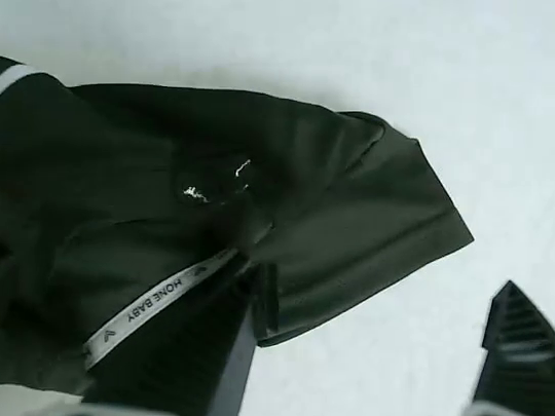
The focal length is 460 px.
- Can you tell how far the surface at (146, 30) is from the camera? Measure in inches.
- 8.2 in.
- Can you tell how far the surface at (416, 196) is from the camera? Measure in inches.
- 8.1 in.
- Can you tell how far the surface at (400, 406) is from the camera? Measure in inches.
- 8.1 in.
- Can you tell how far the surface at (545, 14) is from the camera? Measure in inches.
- 9.1 in.
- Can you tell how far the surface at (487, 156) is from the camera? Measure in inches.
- 8.7 in.
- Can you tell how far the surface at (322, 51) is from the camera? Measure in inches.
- 8.5 in.
